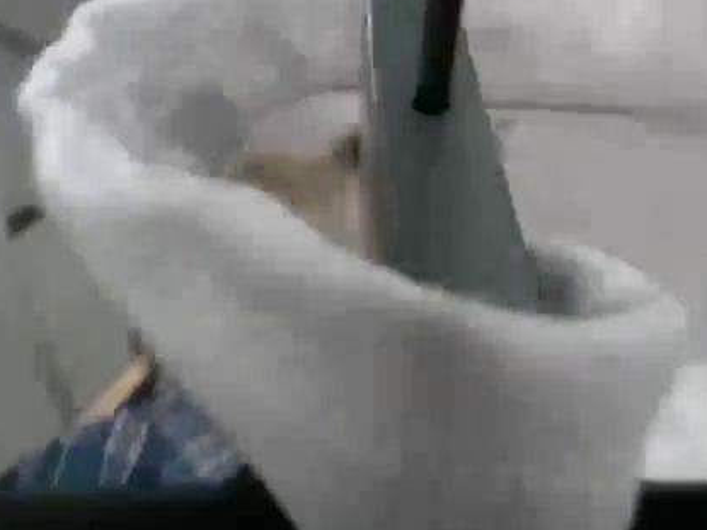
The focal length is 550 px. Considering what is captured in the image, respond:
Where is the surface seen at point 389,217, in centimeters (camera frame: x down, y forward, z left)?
(-0.8, 9.0, -0.6)

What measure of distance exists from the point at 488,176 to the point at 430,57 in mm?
22

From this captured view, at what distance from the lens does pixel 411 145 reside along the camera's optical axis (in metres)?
0.098

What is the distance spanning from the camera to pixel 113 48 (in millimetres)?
134

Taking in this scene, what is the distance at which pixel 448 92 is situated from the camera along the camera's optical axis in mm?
99

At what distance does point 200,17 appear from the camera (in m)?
0.143

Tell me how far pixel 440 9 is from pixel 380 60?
0.021 metres

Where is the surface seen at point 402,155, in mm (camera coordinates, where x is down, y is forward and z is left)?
(-19, 97, -9)

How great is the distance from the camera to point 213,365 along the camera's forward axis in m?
0.074

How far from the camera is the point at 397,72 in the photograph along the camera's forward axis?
0.351ft

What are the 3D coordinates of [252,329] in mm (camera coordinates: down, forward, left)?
(8, 71, 13)

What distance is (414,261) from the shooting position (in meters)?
0.086

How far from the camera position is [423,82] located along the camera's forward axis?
3.85 inches

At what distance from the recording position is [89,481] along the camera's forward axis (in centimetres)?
35.5
